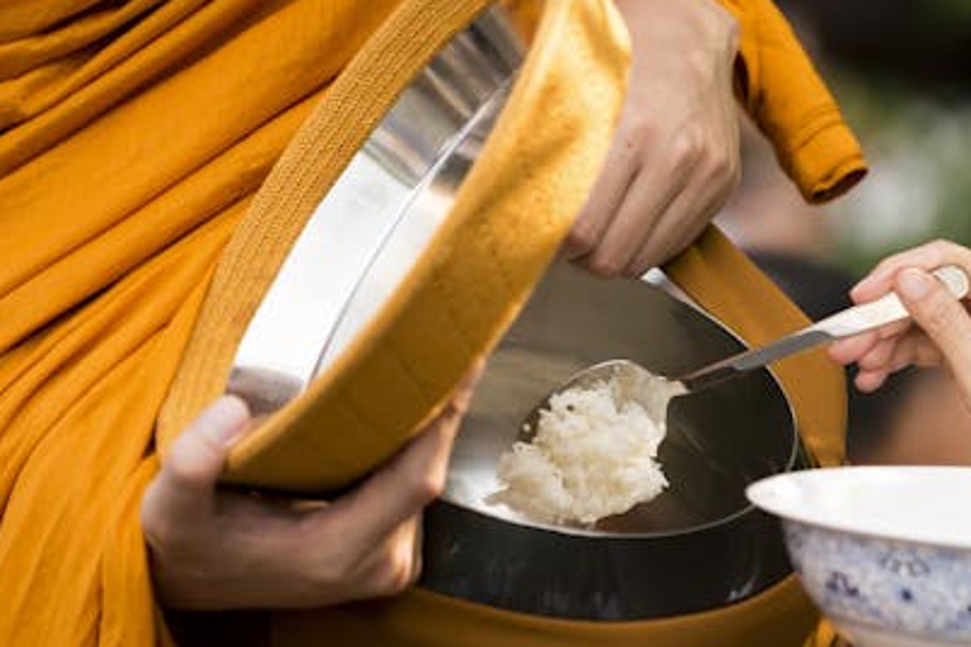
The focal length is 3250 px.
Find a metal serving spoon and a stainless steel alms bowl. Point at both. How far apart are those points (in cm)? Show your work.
Metal serving spoon: at (737, 363), depth ≈ 139.2 cm
Stainless steel alms bowl: at (650, 534), depth ≈ 130.9 cm
Offset across the image ≈ 7.7 cm
Depth offset = 139.2 - 130.9 = 8.3 cm
Total distance = sqrt(offset across the image^2 + depth offset^2) = sqrt(7.7^2 + 8.3^2) = 11.3 cm
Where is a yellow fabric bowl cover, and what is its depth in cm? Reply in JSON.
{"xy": [472, 228], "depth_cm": 117.5}
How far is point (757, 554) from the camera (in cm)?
135.6
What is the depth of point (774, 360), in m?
1.413
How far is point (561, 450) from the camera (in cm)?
135.2
